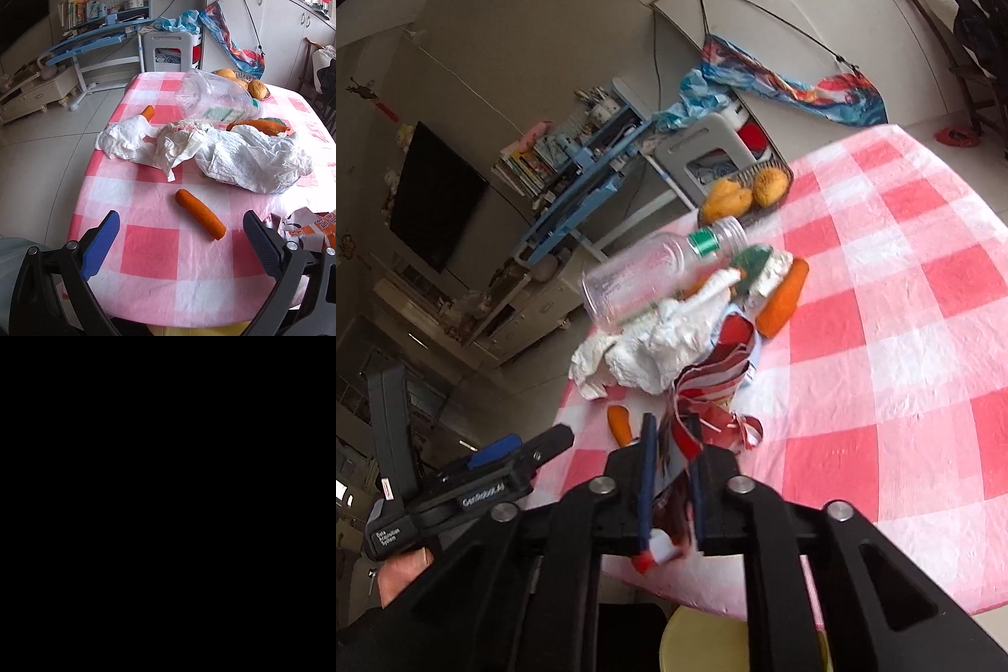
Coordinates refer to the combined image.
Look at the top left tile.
<question>depth from camera for the carrot at (200, 213)
a. 15.1 cm
b. 9.3 cm</question>
<answer>a.</answer>
<question>If I'm looking through this camera, how far away is pixel (223, 251)?
a. 28.0 cm
b. 14.0 cm
c. 56.3 cm
d. 7.0 cm</question>
<answer>b.</answer>
<question>What's the depth to pixel (175, 130)?
a. 17.4 cm
b. 31.9 cm
c. 58.6 cm
d. 107.5 cm</question>
<answer>a.</answer>
<question>What depth does the camera see pixel (201, 192) at?
a. 18.2 cm
b. 5.5 cm
c. 10.0 cm
d. 3.0 cm</question>
<answer>a.</answer>
<question>Is pixel (208, 43) nearer than 50 cm to the camera or not?
a. Yes
b. No</question>
<answer>b.</answer>
